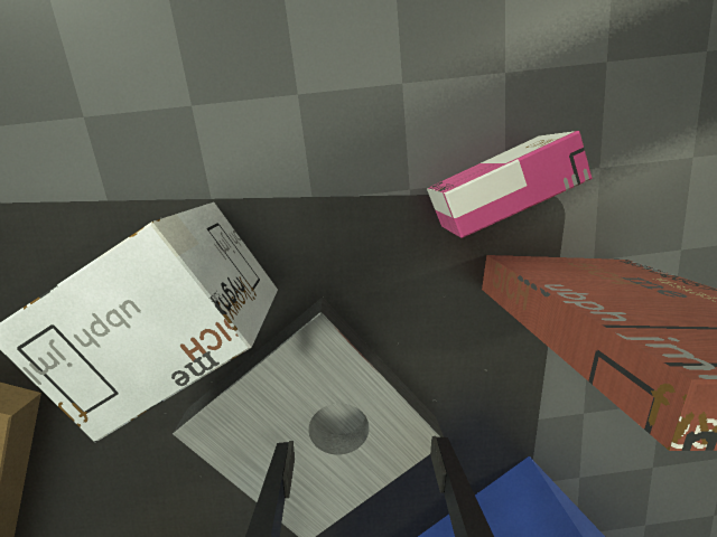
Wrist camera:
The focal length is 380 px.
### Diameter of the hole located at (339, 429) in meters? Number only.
0.032

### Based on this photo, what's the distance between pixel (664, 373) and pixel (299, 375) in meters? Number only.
0.145

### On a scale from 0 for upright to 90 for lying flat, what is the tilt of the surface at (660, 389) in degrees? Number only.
0

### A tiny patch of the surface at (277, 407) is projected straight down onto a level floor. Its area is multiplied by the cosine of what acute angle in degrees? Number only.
0

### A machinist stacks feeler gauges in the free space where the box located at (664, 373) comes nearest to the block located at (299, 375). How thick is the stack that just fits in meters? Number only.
0.067

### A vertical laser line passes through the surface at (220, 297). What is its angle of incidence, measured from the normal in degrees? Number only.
89

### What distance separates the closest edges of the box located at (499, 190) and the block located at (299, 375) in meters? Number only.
0.071

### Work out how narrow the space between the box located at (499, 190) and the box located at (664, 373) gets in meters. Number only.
0.024

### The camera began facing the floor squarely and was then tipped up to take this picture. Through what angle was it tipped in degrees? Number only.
16

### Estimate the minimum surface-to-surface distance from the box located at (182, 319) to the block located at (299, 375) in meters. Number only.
0.018

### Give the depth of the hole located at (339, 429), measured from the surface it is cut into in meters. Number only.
0.016

